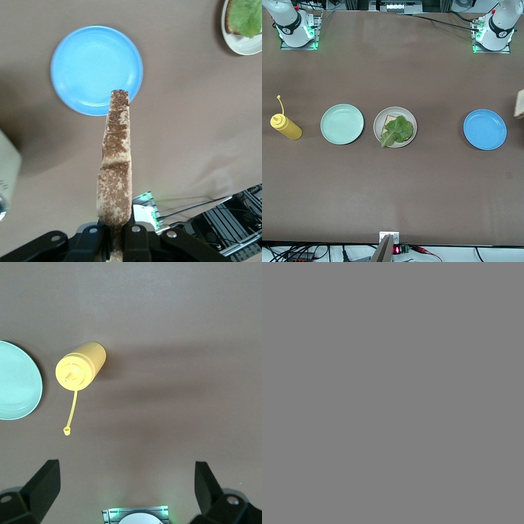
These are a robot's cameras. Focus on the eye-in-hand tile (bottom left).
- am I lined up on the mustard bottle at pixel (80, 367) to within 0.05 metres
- No.
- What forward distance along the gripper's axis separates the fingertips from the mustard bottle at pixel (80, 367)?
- 22.7 centimetres.
